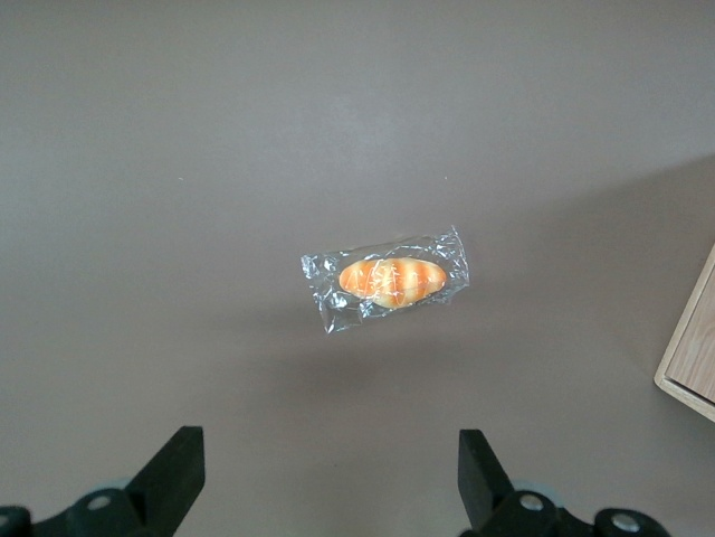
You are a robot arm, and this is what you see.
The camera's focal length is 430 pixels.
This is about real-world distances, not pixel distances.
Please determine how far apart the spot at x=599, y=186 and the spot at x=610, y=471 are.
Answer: 0.393 m
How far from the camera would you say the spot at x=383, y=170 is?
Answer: 0.533 m
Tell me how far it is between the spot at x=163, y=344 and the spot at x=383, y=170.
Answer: 0.357 m
